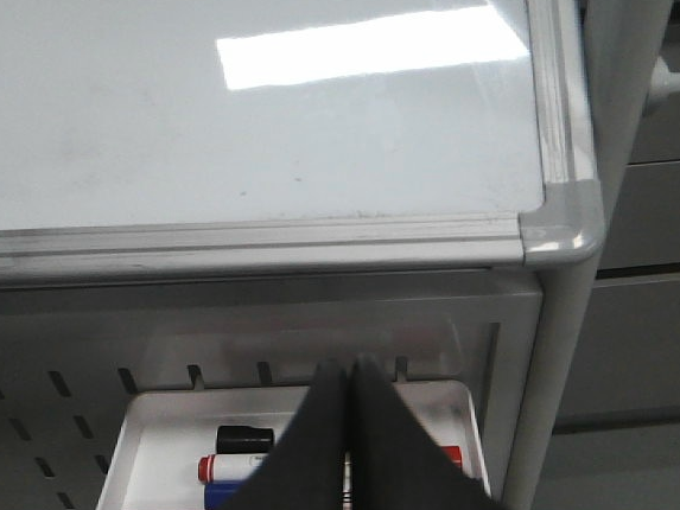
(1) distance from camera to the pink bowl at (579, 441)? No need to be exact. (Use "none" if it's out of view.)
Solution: none
(2) What's the spatial distance between point (78, 69) and the small white tray at (146, 429)? No need to be exact. (Use "none" if it's out of view.)
Solution: 21 cm
(3) Is point (335, 45) nearer the camera than point (265, 339), or is it the reverse?
Solution: point (335, 45)
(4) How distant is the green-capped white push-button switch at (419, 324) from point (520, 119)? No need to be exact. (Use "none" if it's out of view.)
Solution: none
